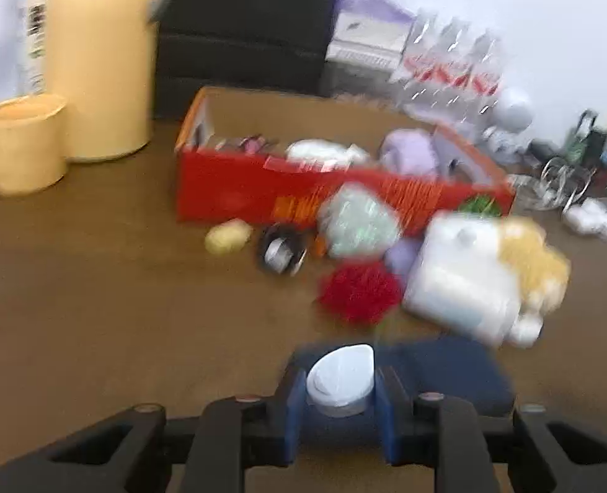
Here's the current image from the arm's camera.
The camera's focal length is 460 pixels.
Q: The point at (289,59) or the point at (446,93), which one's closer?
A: point at (289,59)
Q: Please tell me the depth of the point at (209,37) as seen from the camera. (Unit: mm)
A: 581
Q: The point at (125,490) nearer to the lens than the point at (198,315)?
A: Yes
